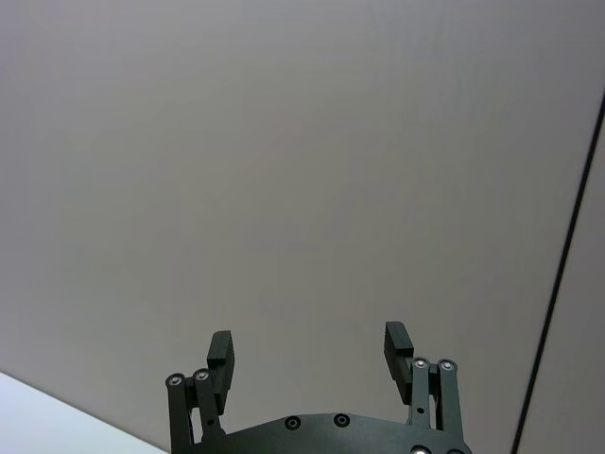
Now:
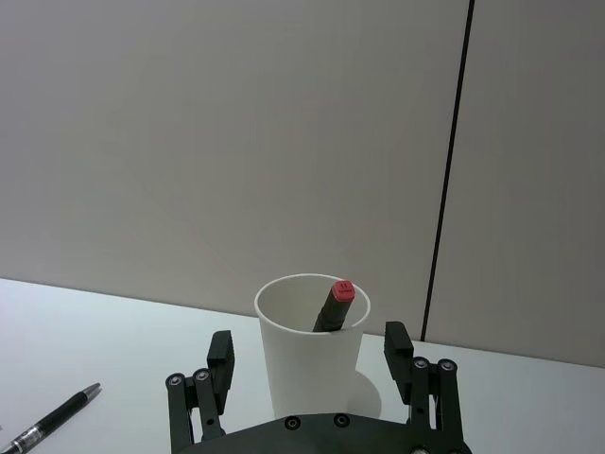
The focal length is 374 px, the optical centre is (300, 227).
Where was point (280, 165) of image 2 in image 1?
[327, 306]
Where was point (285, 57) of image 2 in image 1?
[362, 188]
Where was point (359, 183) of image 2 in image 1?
[423, 350]
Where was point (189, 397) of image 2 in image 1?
on the gripper
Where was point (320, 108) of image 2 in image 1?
[391, 251]
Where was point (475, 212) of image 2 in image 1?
[578, 430]
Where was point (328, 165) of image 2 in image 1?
[387, 320]
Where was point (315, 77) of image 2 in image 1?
[392, 216]
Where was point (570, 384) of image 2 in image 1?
out of view
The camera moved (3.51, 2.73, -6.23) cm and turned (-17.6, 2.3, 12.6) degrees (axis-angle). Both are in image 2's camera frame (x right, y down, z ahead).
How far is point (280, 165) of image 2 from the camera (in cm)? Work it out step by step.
Same point in image 1: (327, 306)
Lens distortion: small
With the camera's turn undone = (327, 306) rotated by (17.6, -2.3, -12.6) degrees = (315, 185)
Shift in x = 315 - 280 = 35 px
Pixels from centre = 315 - 300 = 15 px
Depth = (focal length * move right - pixels from centre * move ahead) / shift = (374 * 3.51 - 15 * (-6.23)) / 35 = (1312.74 - (-93.45)) / 35 = 1406.19 / 35 = 40.2 cm
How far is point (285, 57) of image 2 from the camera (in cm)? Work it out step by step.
Same point in image 1: (362, 188)
Lens distortion: small
With the camera's turn undone = (362, 188) rotated by (17.6, -2.3, -12.6) degrees = (327, 53)
Shift in x = 327 - 285 = 42 px
Pixels from centre = 327 - 300 = 27 px
Depth = (focal length * move right - pixels from centre * move ahead) / shift = (374 * 3.51 - 27 * (-6.23)) / 42 = (1312.74 - (-168.21)) / 42 = 1480.95 / 42 = 35.3 cm
